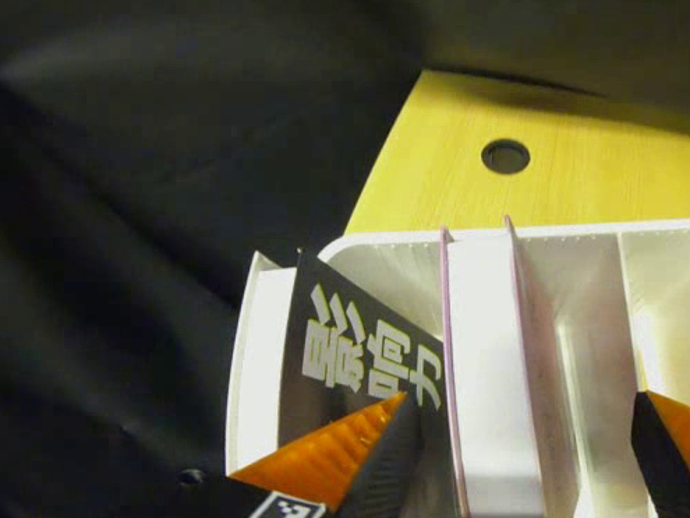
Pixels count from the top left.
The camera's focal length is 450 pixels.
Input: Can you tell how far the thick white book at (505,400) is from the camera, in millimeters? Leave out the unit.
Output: 142
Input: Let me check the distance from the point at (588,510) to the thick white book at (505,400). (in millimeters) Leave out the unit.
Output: 264
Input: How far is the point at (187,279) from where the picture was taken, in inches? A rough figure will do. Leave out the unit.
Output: 25
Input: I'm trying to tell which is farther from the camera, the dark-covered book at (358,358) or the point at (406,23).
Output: point at (406,23)
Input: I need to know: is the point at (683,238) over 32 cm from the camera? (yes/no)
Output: no
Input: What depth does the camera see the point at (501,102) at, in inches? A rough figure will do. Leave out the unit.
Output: 21
